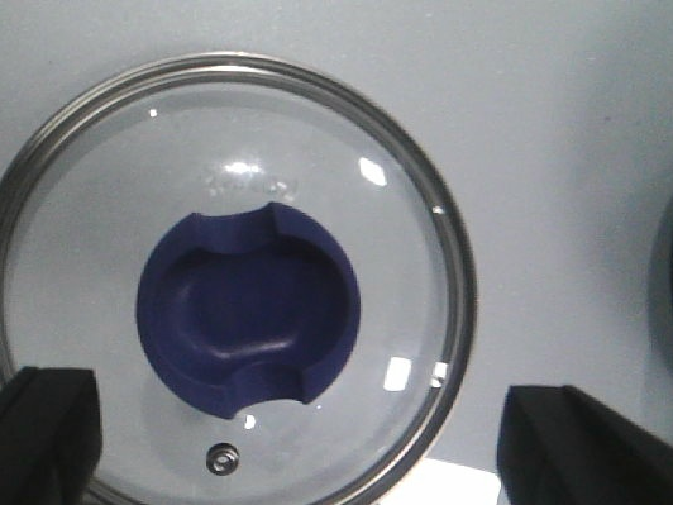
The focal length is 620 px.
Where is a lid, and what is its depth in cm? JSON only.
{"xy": [222, 234], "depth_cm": 17.4}
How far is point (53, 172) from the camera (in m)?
0.218
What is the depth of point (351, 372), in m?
0.234
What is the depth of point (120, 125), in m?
0.222
